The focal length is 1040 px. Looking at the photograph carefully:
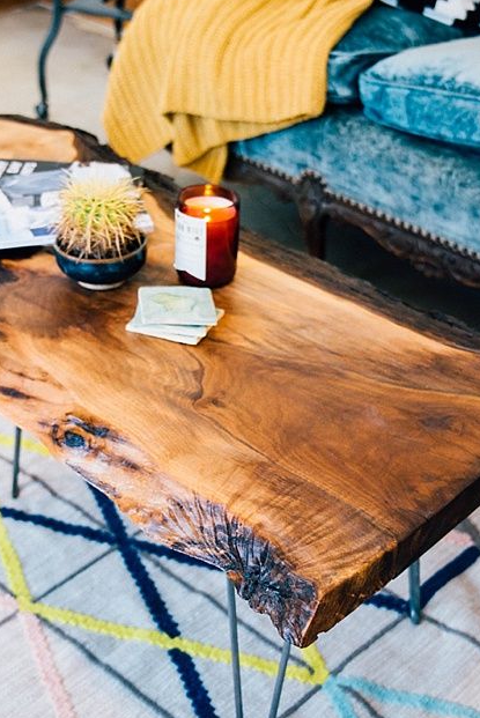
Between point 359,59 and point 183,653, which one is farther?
point 359,59

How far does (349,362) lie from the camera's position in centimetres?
131

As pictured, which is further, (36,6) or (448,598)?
(36,6)

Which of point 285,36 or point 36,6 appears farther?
point 36,6

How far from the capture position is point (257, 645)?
146 cm

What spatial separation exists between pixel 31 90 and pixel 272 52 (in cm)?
123

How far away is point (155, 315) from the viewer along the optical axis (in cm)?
135

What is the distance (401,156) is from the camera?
2.05 meters

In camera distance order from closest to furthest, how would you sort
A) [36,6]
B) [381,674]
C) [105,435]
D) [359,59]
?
1. [105,435]
2. [381,674]
3. [359,59]
4. [36,6]

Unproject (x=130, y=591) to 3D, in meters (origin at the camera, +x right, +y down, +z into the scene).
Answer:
(-0.16, 0.35, 1.54)

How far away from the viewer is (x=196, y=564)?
1595 mm

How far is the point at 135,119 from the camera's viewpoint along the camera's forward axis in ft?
7.99

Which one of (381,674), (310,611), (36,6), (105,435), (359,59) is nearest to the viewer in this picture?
(310,611)

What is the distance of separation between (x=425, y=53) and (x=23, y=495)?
117 cm

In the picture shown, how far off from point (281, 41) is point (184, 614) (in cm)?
125

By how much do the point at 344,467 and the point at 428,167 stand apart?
104 centimetres

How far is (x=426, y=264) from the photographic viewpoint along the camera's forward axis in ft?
6.84

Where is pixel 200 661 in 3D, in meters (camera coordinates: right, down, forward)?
(-0.05, 0.42, 1.44)

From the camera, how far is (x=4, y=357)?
1.29 m

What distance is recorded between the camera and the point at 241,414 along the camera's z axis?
3.96ft

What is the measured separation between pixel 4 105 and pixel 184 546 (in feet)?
7.49

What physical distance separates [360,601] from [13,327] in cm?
59

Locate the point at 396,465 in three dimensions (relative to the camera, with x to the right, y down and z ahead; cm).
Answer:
(17, 12, 114)
